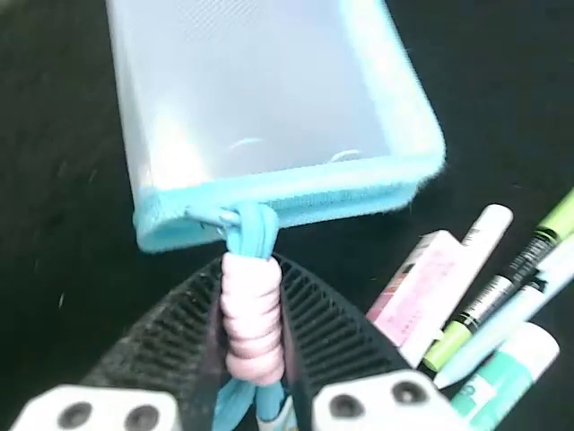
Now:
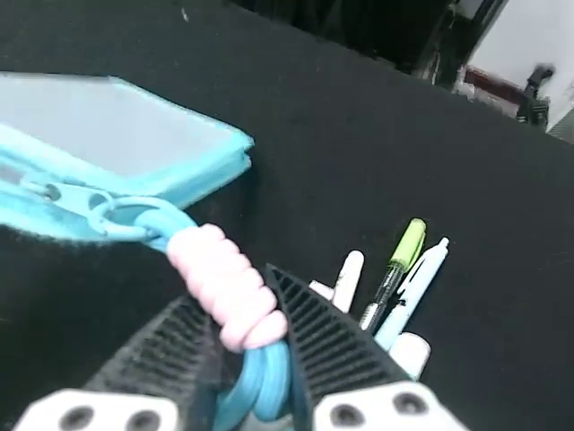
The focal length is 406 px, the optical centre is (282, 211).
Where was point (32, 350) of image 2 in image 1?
[97, 234]
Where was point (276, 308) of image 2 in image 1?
moved
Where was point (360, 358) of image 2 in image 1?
on the gripper
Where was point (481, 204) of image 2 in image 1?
out of view
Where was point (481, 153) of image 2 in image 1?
out of view
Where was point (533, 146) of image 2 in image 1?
out of view
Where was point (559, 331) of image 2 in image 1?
out of view
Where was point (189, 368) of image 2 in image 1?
on the gripper
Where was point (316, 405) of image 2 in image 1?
on the gripper
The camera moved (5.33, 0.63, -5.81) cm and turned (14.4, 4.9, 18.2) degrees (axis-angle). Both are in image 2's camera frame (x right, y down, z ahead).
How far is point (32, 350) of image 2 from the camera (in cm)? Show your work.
In image 1: (97, 234)
Lens distortion: small
With the camera's turn undone = (97, 234) rotated by (-14.4, -4.9, -18.2) degrees = (75, 413)
Disparity in y = 413 - 350 = 63 px
Pixels from centre = 413 - 211 = 202 px
Depth = (focal length * move down - pixels from centre * move ahead) / disparity = (406 * 0.63 - 202 * (-5.81)) / 63 = (255.78 - (-1173.62)) / 63 = 1429.4 / 63 = 22.7 cm
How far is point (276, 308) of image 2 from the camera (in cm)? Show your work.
In image 1: it moved, so can't triangulate
Depth by eye: about 11.0 cm
